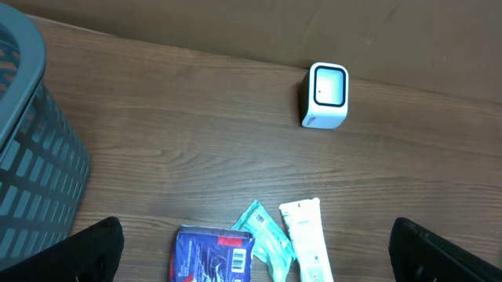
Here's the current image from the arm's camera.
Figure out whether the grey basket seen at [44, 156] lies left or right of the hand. Left
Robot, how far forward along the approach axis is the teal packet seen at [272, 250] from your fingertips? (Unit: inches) Approximately 9.3 in
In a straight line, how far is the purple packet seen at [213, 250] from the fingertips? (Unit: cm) Approximately 31.9 cm
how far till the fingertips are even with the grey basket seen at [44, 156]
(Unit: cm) Approximately 17.2 cm
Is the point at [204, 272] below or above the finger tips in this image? Below
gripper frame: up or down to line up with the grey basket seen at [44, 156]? Down
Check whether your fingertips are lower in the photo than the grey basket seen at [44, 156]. Yes
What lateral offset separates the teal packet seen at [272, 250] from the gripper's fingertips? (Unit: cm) Right by 3.5 cm
